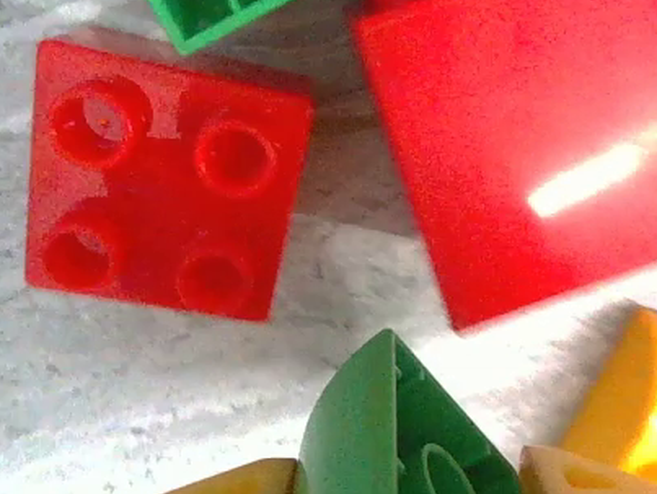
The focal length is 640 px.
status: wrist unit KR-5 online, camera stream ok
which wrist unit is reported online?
The wrist unit reported online is KR-5.
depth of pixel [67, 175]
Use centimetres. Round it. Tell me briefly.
The depth is 8 cm.
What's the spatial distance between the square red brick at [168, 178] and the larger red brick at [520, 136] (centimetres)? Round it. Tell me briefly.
I'd say 4 cm.
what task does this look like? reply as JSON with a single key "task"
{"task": "handling or sorting toy building blocks"}
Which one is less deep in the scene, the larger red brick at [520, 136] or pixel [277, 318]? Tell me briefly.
The larger red brick at [520, 136] is in front.
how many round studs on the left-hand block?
four studs
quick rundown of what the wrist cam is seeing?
Close-up of plastic toy building pieces on a pale, grey-streaked surface. There are red and green pieces, plus a yellow-orange one at the lower right edge. The right side is brightly lit, with a strong glare on a shiny surface.
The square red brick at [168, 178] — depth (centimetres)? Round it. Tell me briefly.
The square red brick at [168, 178] sits about 8 cm away.
